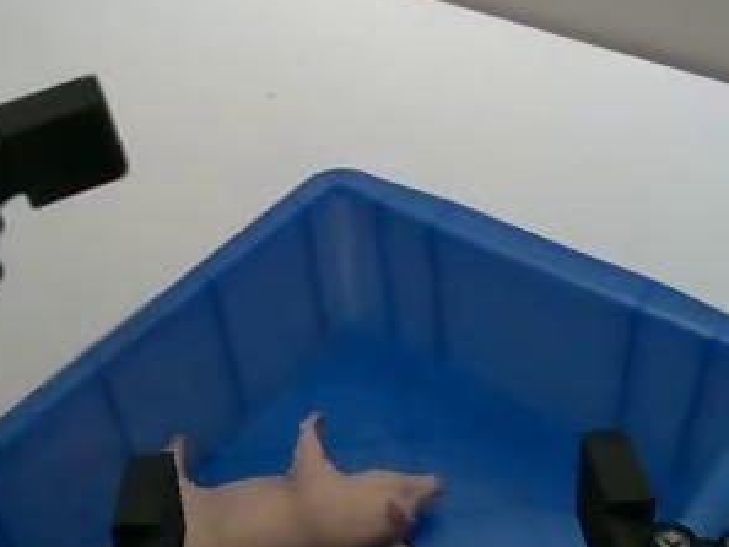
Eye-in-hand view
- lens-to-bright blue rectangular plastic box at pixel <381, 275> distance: 36.0cm
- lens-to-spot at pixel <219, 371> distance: 33.2cm
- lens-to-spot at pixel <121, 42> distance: 58.9cm
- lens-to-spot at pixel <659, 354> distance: 29.4cm
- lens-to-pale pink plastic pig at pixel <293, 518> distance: 29.3cm
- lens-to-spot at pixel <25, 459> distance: 27.7cm
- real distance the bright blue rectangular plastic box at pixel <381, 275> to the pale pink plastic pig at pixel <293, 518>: 10.3cm
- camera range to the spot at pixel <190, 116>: 52.1cm
